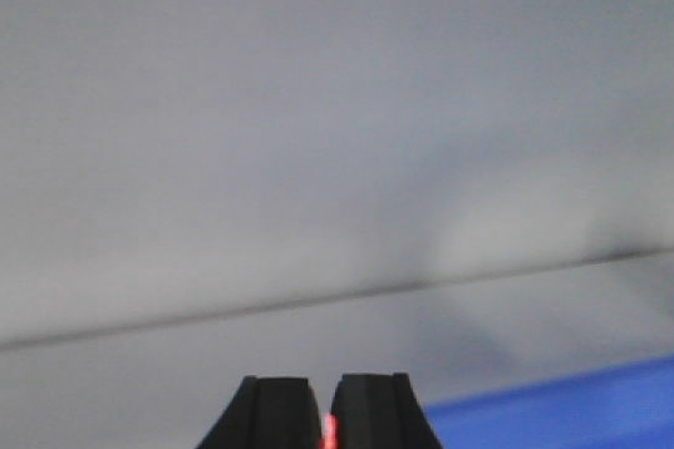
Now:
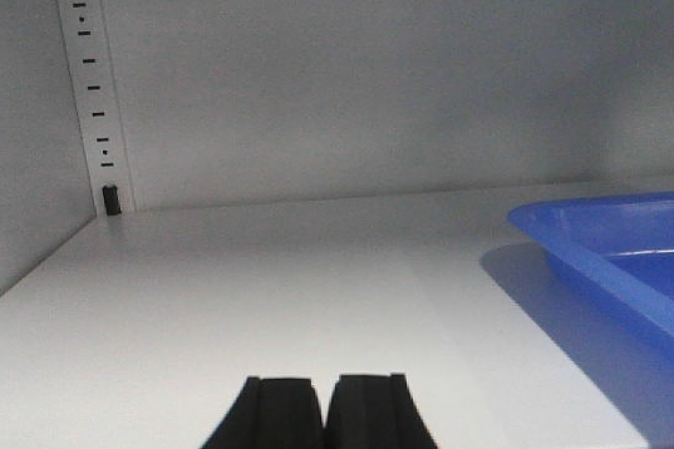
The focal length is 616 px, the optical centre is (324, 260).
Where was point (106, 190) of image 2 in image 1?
out of view
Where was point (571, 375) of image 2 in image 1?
out of view
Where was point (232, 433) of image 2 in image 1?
on the gripper
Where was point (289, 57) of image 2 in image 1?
[89, 184]
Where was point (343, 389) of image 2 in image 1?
on the gripper
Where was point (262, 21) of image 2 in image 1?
[53, 148]
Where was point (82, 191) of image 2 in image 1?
out of view
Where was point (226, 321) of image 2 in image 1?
out of view
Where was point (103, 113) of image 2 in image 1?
out of view
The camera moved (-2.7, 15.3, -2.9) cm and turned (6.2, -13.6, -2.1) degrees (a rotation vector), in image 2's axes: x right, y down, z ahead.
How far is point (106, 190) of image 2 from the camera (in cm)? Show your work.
Match in image 1: out of view, so can't triangulate
Depth by eye ≈ 50.3 cm
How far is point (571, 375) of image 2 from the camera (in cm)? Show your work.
Match in image 1: out of view, so can't triangulate
Depth by eye ≈ 22.2 cm
